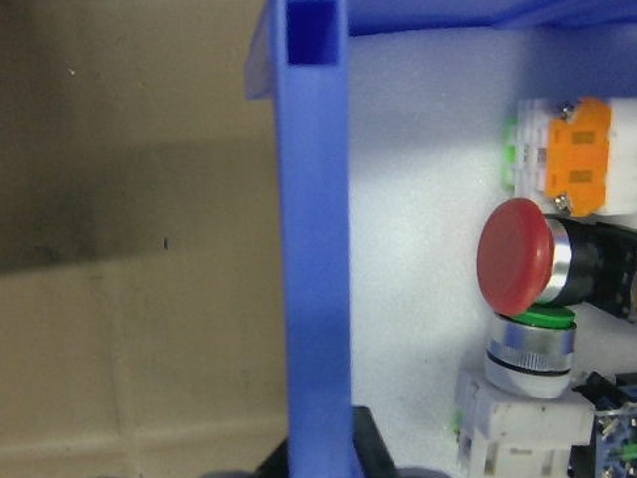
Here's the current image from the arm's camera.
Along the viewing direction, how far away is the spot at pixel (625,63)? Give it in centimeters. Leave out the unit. 22.4
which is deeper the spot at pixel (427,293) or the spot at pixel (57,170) spot at pixel (57,170)
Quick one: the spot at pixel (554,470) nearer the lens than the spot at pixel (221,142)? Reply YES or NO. YES
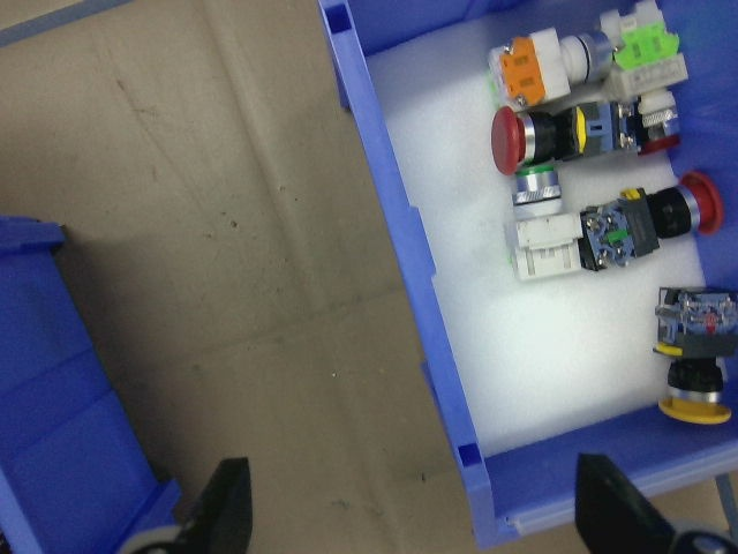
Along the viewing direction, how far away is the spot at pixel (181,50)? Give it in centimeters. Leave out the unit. 33.8
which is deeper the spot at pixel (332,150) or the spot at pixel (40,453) spot at pixel (332,150)
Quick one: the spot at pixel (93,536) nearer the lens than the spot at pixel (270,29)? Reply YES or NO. YES
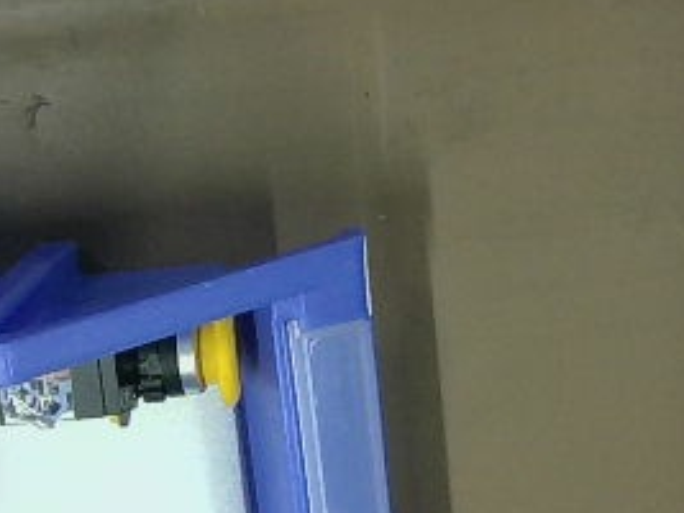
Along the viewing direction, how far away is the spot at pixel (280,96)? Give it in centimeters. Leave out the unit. 42.1
